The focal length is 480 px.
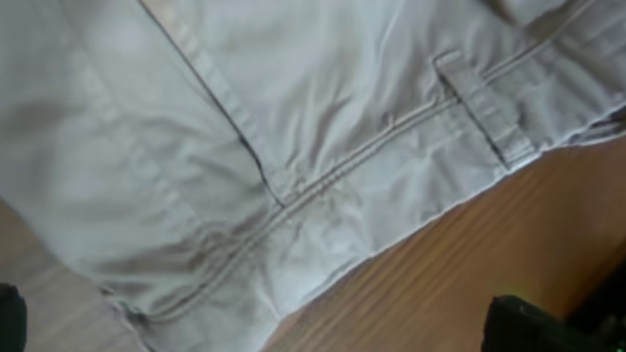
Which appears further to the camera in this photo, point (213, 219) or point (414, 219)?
point (414, 219)

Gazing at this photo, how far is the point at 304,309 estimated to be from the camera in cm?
24.4

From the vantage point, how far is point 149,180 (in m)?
0.18

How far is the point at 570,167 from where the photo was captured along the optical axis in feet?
1.15

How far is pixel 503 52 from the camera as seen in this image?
0.27 m

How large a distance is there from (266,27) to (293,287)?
120 millimetres

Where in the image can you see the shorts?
(271, 128)

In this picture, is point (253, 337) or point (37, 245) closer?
point (37, 245)

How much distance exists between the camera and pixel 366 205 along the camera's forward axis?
24.5cm

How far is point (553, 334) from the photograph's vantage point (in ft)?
0.27

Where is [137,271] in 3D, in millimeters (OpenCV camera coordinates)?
(-69, 37, 186)

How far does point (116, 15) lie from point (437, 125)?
168mm

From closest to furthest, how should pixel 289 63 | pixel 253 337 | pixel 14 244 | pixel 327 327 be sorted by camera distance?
pixel 14 244
pixel 289 63
pixel 253 337
pixel 327 327

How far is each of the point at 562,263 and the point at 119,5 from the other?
355 millimetres

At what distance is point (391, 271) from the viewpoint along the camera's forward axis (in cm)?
27.3

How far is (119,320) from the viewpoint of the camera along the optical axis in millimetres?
189

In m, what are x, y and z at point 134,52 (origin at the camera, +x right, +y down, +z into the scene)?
(-0.063, -0.044, 0.163)

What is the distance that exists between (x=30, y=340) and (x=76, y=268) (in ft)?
0.10
